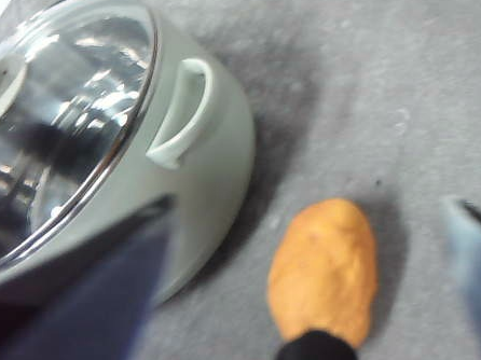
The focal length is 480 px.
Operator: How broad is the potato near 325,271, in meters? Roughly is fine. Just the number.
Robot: 0.06
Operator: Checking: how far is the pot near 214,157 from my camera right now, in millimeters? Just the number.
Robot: 344
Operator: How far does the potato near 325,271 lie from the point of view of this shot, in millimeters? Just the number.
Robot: 281
